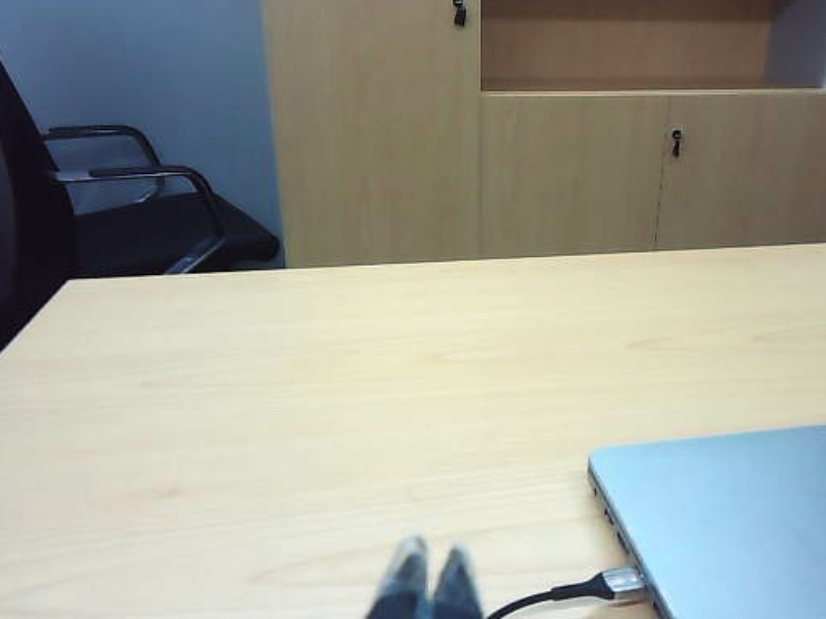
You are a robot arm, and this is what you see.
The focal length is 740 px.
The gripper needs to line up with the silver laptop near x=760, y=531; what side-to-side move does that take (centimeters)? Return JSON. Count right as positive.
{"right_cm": 12.7}
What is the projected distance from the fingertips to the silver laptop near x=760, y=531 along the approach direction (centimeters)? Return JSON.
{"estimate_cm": 18.3}
